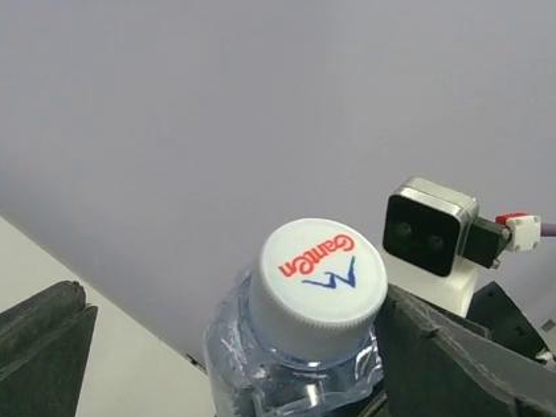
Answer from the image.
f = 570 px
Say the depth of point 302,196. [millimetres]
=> Roughly 742 mm from the viewpoint.
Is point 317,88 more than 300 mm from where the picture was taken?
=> yes
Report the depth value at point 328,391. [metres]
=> Roughly 0.146 m from the viewpoint.
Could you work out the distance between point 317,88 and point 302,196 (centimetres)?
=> Approximately 13.8 cm.
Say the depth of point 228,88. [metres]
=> Looks like 0.706 m.
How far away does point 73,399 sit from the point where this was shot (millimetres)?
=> Roughly 134 mm.
